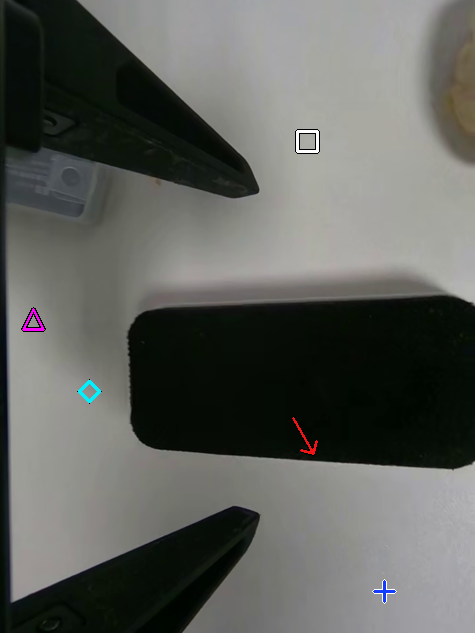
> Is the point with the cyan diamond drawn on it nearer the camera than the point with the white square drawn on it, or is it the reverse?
Looking at the point with the cyan diamond drawn on it and the point with the white square drawn on it, what sits nearer the lens is the point with the white square drawn on it.
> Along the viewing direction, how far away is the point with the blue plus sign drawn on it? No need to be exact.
The distance between the camera and the point with the blue plus sign drawn on it comes out to 170 mm.
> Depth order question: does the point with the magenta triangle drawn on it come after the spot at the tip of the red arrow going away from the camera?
Yep
